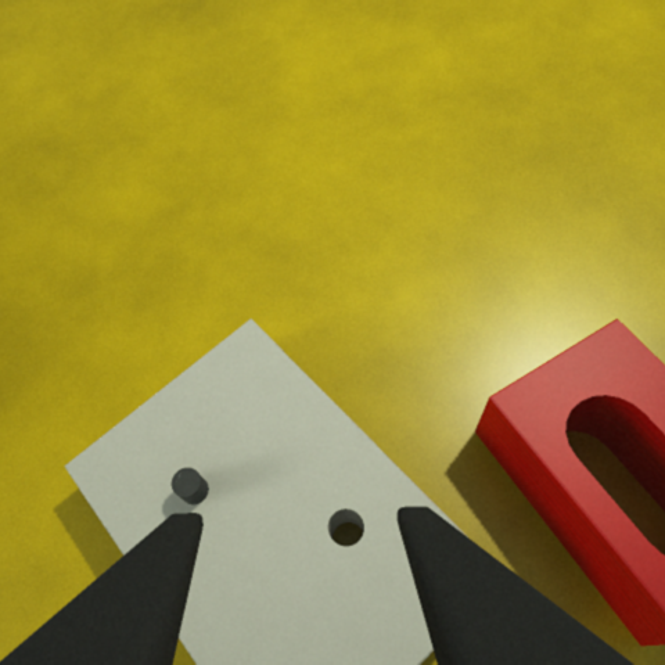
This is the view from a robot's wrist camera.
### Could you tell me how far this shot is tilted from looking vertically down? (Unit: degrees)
29

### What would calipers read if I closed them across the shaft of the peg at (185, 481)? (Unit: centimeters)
1

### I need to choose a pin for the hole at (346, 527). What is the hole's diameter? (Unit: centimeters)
1

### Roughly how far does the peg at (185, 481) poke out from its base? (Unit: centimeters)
1

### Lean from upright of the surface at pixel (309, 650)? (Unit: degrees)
90

